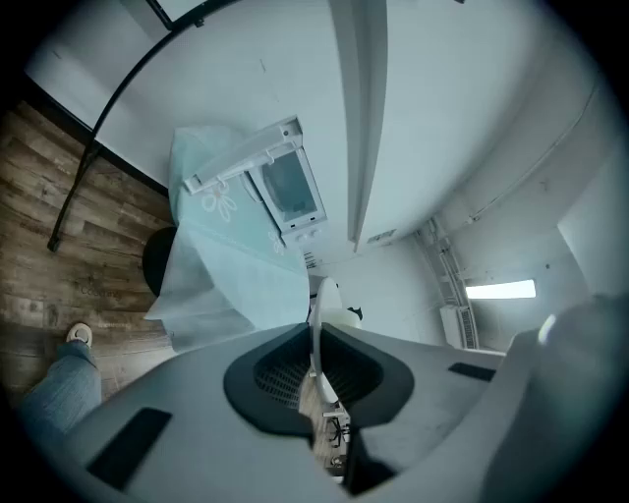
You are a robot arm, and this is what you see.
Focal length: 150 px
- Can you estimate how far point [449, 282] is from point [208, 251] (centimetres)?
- 384.9 centimetres
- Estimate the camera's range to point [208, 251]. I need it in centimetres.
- 27.4 centimetres
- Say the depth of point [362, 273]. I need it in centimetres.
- 331.1 centimetres
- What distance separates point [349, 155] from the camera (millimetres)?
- 1002 millimetres
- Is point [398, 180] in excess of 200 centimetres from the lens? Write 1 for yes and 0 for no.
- 0
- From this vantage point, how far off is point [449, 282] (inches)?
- 96.7 inches
